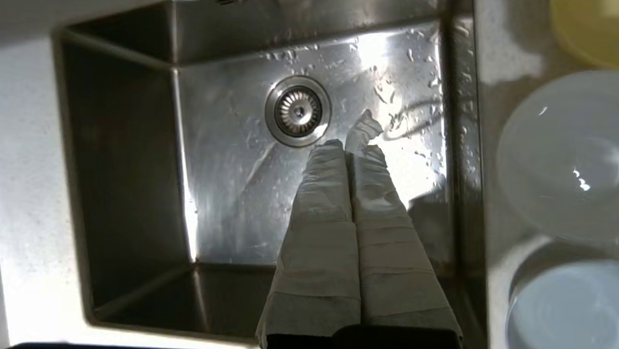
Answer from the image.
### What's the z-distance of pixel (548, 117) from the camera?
0.289 meters

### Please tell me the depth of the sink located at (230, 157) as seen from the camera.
0.655 meters

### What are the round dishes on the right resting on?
They are resting on a light-colored countertop.

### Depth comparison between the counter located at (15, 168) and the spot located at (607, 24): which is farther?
the counter

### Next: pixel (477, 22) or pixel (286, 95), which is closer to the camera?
pixel (477, 22)

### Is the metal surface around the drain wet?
Yes, it has water droplets on it.

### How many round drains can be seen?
There is one round drain.

